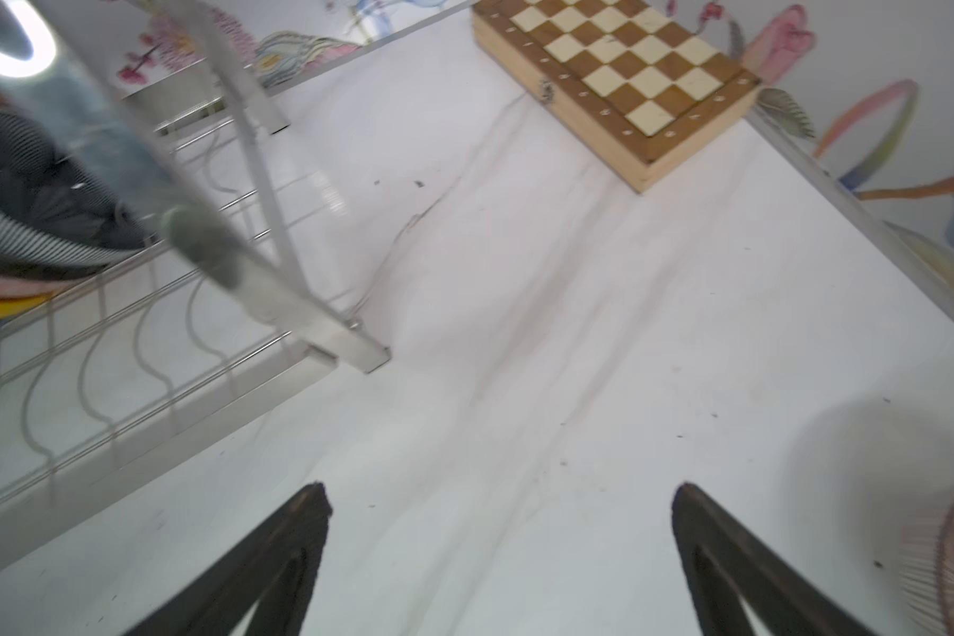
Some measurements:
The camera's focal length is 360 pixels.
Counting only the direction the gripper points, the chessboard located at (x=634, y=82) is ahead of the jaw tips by 27.0 centimeters.
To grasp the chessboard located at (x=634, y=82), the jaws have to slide right.
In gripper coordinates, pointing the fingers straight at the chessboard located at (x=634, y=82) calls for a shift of 11.7 centimeters right and 10.6 centimeters up.
